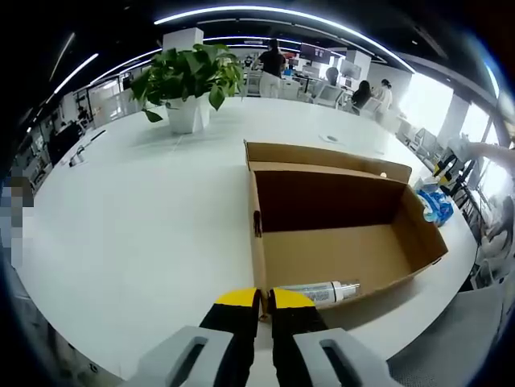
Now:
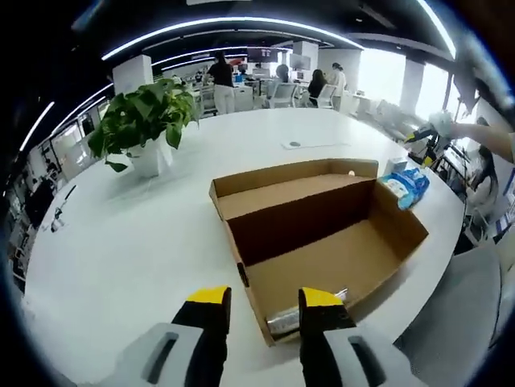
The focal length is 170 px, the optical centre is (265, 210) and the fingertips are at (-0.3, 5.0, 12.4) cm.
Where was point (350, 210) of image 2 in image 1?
[376, 209]
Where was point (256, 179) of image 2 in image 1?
[290, 153]
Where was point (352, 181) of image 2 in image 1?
[383, 178]
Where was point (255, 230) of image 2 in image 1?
[280, 193]
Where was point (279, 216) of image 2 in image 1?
[307, 188]
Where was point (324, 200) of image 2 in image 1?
[354, 187]
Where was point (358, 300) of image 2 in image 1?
[364, 295]
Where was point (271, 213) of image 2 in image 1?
[300, 180]
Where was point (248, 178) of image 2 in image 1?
[282, 150]
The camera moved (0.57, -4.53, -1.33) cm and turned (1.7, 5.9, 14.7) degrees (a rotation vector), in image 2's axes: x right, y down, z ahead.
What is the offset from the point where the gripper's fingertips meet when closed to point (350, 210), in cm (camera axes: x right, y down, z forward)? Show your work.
Same point in image 1: (376, 209)
Lens distortion: too large to triangulate
Estimated depth ≈ 30.2 cm
Right of the camera ≈ 16.5 cm
Down from the camera ≈ -0.1 cm
Offset = (right, down, depth) - fingertips = (16.5, -0.1, 30.2) - (-0.3, 5.0, 12.4) = (16.8, -5.1, 17.8) cm
Between the fingers? no
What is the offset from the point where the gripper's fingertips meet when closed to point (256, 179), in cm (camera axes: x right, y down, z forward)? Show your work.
Same point in image 1: (290, 153)
Lens distortion: too large to triangulate
Estimated depth ≈ 36.4 cm
Right of the camera = (x - centre x) * depth / focal length = (256 - 265) * 36.4 / 170 = -1.9 cm
Down from the camera = (y - centre y) * depth / focal length = (179 - 210) * 36.4 / 170 = -6.6 cm
Offset = (right, down, depth) - fingertips = (-1.9, -6.6, 36.4) - (-0.3, 5.0, 12.4) = (-1.6, -11.6, 24.0) cm
Between the fingers? no
